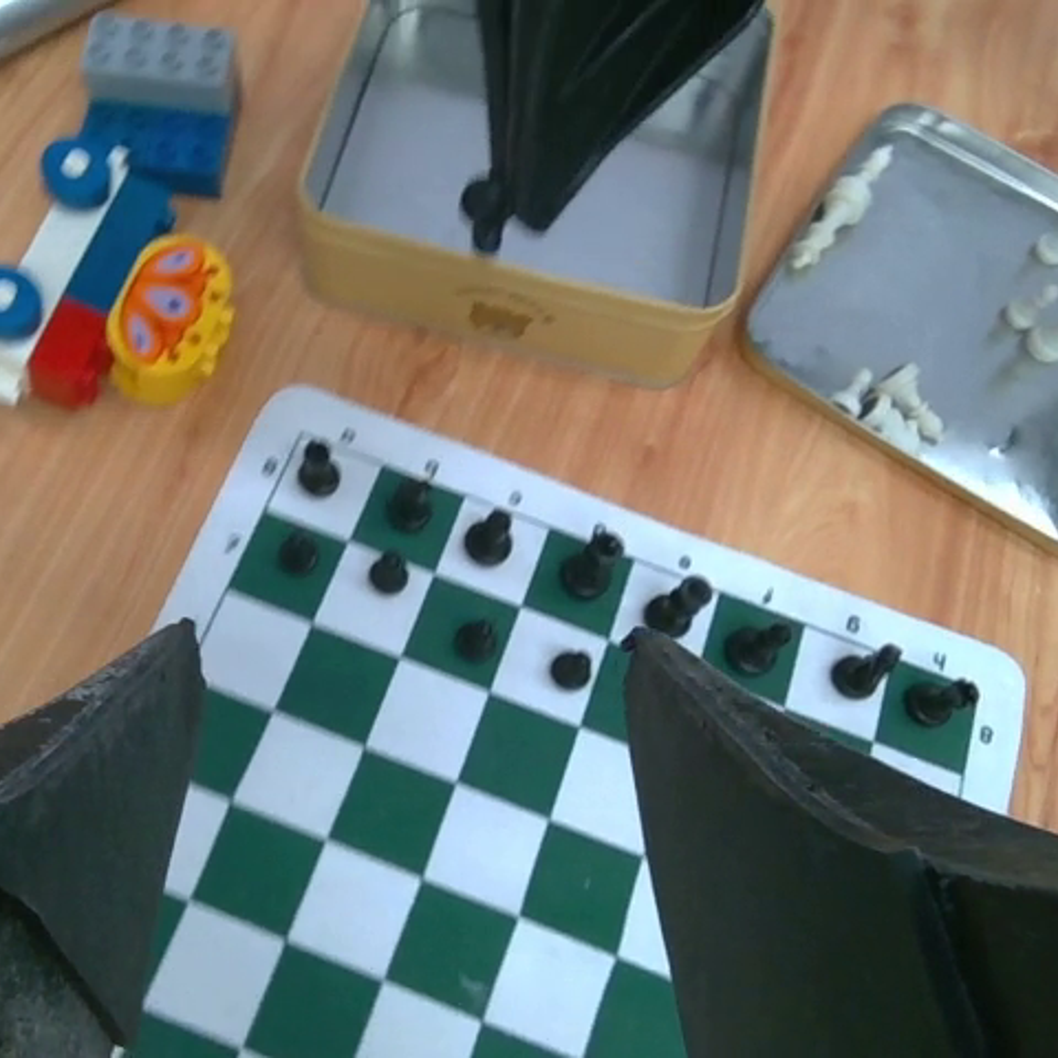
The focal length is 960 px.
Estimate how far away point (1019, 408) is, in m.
0.430
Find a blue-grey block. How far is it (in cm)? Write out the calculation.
Location: (155, 65)
Opposite edges: (85, 53), (236, 72)
Size in the image = √((236 - 85)² + (72 - 53)²) = 152 px
Actual size ≈ 6.6 cm
Distance from the camera = focal length · actual size / size in the image = 960 · 6.6 / 152 = 41.7 cm
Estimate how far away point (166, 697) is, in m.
0.124
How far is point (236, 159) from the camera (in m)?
0.451
